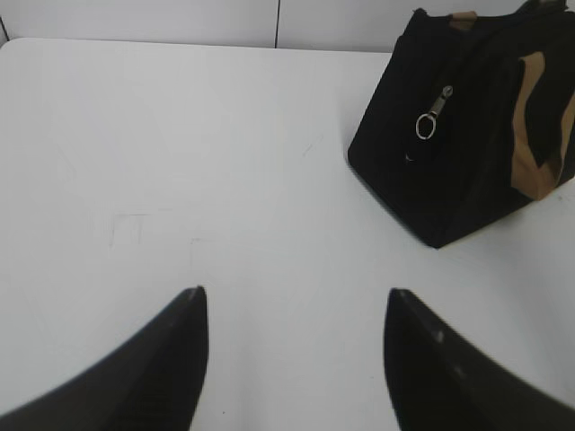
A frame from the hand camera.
Q1. checking depth order, point (292, 117) or point (529, 152) nearer the camera?
A1. Point (529, 152) is closer to the camera.

Q2. Depth of the zipper seen at (429, 116) from the viewer? Use millimeters. Roughly is fine.
A2. Approximately 370 millimeters.

Q3. Which has more distance from the camera: point (540, 18) or point (92, 417)?
A3. I think point (540, 18).

Q4. Under 200 millimeters from the camera, point (398, 367)? Return a boolean.
A4. true

Q5. From the camera's point of view, is point (245, 409) more than 600 millimeters away? Return a boolean.
A5. false

Q6. Measure the straight-line distance from point (92, 417) to the zipper seen at (429, 116). Use millimeters. Roughly is fine.
A6. It comes to 354 millimeters.

Q7. i need the depth for point (304, 99)
Use millimeters. Roughly is fine.
A7. Close to 590 millimeters.

